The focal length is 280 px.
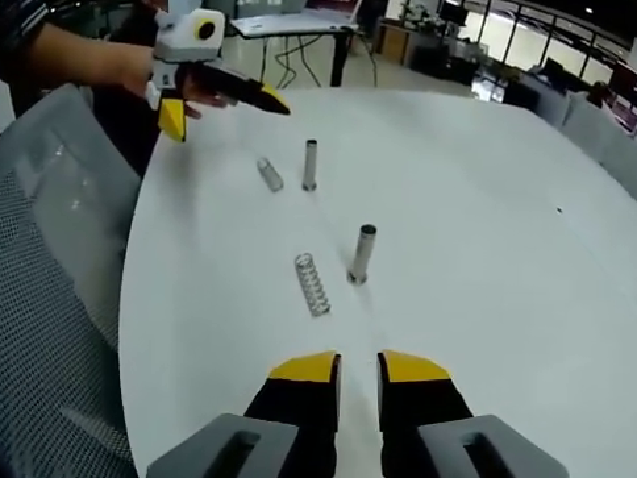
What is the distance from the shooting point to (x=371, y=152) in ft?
1.25

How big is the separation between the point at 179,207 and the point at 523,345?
367 millimetres

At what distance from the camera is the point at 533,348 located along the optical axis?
178mm

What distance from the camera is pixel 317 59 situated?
11.150ft

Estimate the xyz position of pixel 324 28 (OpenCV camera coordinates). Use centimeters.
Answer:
(-0.1, -46.2, 48.6)

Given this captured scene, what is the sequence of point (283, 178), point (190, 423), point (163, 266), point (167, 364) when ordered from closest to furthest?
1. point (190, 423)
2. point (167, 364)
3. point (163, 266)
4. point (283, 178)

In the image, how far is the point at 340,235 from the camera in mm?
263

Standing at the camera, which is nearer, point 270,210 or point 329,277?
point 329,277

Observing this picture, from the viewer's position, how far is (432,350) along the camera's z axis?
18.5cm

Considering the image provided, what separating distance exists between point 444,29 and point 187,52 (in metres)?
5.20

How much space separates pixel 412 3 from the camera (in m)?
3.61

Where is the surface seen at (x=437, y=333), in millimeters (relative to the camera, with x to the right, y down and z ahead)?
(91, 75, 194)

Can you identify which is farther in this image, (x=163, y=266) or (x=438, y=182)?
(x=438, y=182)

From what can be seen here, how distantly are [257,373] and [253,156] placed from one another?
275 mm

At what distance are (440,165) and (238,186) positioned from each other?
282mm

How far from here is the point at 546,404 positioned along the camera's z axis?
140mm

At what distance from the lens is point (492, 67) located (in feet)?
12.20
